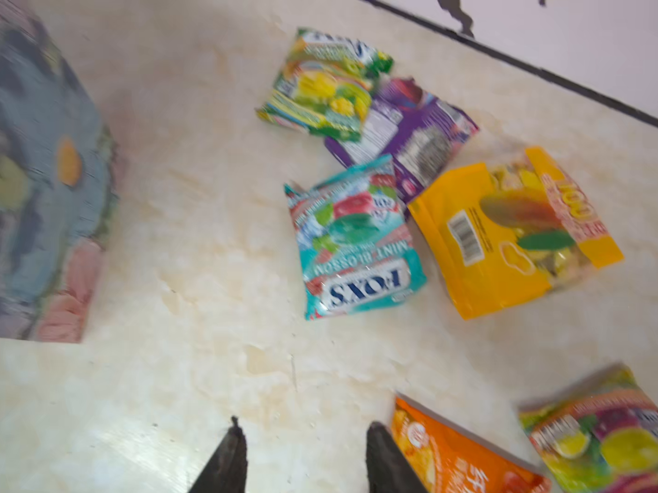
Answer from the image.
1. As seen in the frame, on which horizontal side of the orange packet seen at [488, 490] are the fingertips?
left
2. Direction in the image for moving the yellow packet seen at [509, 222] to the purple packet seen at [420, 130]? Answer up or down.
up
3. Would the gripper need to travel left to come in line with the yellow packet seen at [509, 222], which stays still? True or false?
false
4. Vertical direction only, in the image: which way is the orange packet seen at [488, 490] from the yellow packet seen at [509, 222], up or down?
down
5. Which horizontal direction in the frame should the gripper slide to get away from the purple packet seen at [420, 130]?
left
